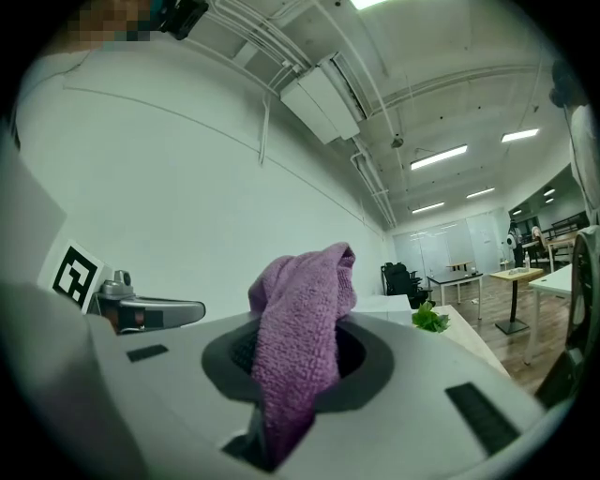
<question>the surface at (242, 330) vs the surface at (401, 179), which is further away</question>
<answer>I'd go with the surface at (401, 179).</answer>
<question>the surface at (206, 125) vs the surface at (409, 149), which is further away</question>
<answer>I'd go with the surface at (409, 149).</answer>
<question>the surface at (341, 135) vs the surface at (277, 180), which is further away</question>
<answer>I'd go with the surface at (341, 135).</answer>
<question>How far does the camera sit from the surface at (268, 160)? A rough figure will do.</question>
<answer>Approximately 110 centimeters.</answer>
